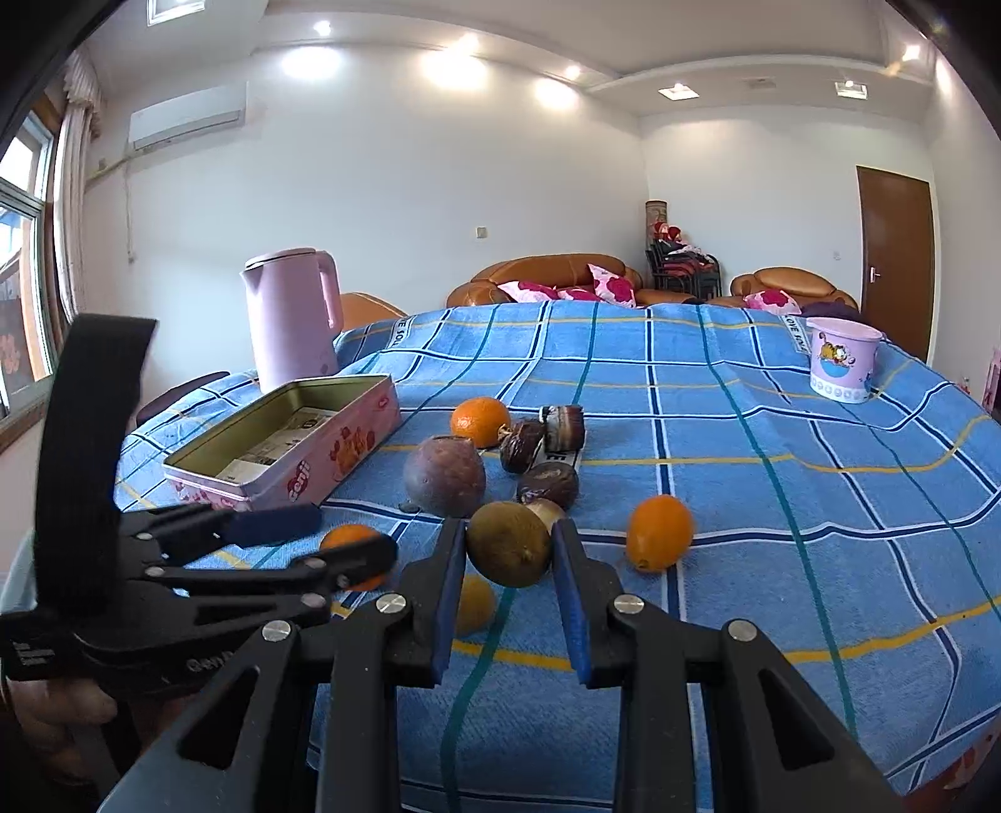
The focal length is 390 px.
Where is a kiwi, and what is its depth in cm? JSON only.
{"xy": [508, 543], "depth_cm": 11.0}
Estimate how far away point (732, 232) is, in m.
3.214
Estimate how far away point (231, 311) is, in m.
1.755
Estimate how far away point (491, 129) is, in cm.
241.7
